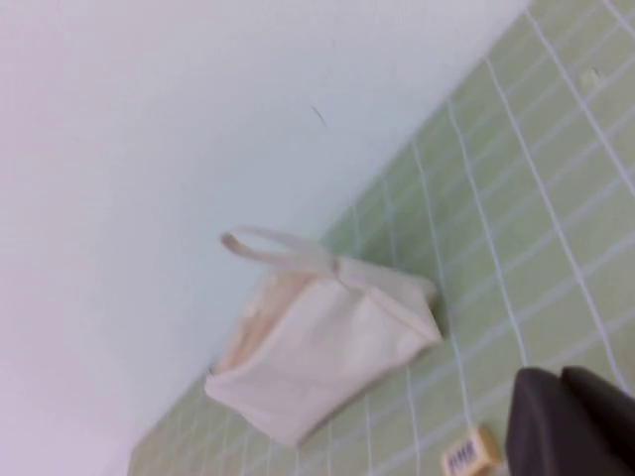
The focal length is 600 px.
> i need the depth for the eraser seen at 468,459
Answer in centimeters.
That's 36.0 centimeters.
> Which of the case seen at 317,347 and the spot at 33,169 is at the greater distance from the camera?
The spot at 33,169 is further away.
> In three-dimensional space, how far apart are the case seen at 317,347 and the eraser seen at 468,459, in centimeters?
They're about 11.9 centimeters apart.
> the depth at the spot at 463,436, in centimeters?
Close to 38.5 centimeters.
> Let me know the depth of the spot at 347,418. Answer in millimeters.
I'd estimate 496 millimeters.
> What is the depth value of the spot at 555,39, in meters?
The camera is 0.489 meters from the spot at 555,39.
